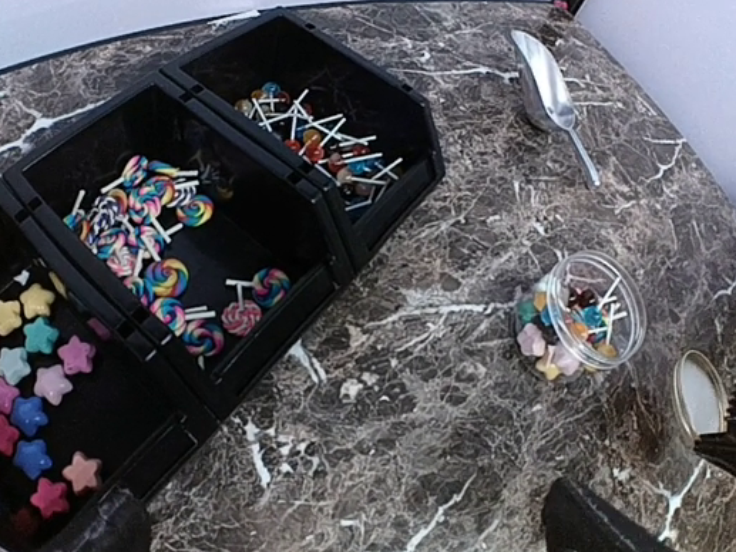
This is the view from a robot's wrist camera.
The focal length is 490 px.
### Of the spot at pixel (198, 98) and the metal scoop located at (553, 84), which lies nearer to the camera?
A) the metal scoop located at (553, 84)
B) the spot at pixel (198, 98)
B) the spot at pixel (198, 98)

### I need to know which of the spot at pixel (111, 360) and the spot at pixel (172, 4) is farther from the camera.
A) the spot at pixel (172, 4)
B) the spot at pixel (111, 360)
A) the spot at pixel (172, 4)

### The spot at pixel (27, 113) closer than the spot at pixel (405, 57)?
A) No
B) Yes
B) Yes

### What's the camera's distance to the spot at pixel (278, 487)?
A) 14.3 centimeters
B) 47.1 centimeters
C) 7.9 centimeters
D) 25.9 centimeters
D) 25.9 centimeters

